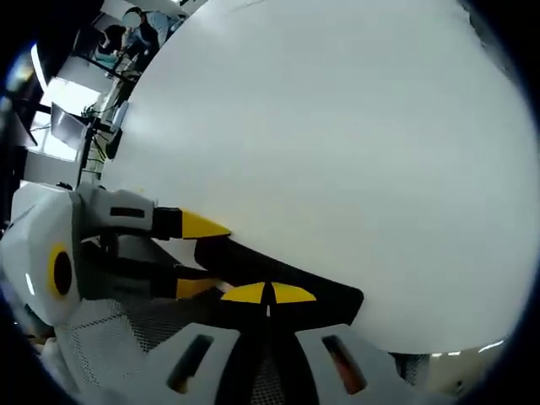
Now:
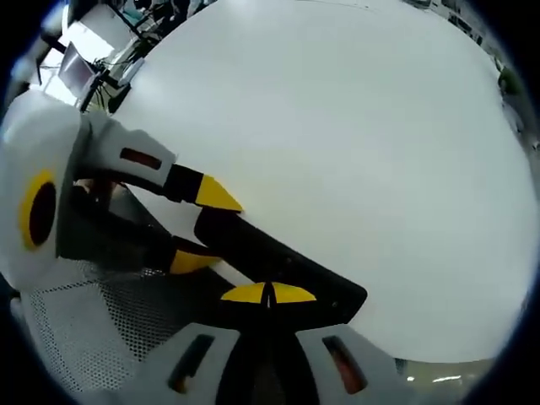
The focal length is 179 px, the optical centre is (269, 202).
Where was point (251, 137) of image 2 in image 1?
[226, 161]
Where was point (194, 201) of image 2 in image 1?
[181, 236]
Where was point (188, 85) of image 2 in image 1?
[168, 121]
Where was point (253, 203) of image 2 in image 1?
[239, 225]
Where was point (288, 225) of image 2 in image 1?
[273, 241]
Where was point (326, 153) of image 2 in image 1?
[297, 160]
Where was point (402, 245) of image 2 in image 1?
[400, 240]
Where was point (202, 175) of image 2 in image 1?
[181, 212]
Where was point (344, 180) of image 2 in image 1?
[321, 184]
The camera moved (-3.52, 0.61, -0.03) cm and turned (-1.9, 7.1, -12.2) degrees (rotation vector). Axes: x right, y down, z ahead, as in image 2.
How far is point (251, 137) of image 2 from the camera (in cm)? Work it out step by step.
Match in image 1: (226, 161)
Lens distortion: small
Without the rotation = (226, 161) rotated by (1.9, -7.1, 12.2) degrees = (212, 142)
Disparity in x = 212 - 251 = -39 px
Pixels from centre = 212 - 269 = -57 px
Depth = (focal length × move right - pixels from centre × move ahead) / disparity = (179 × (-3.52) - (-57) × (-0.03)) / (-39) = (-630.08 - 1.71) / (-39) = -631.79 / (-39) = 16.2 cm
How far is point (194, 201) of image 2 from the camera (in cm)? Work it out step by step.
Match in image 1: (181, 236)
Lens distortion: too large to triangulate
Estimated depth ≈ 10.9 cm
